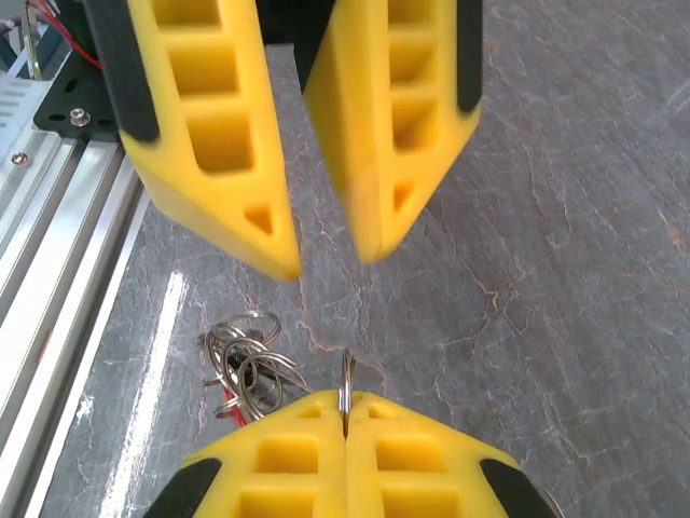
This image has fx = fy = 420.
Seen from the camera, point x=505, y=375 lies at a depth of 25.6 centimeters.
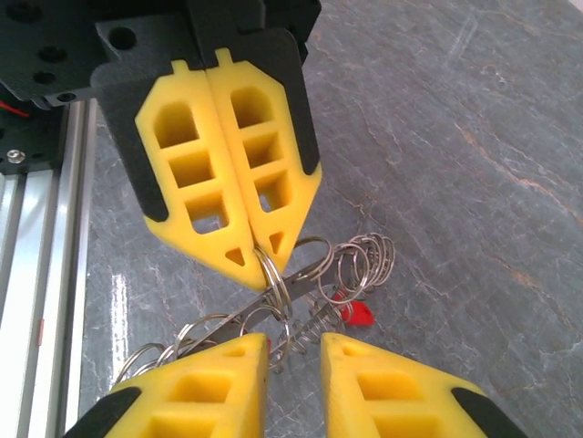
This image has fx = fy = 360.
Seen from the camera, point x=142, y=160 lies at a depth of 8.8 centimeters.
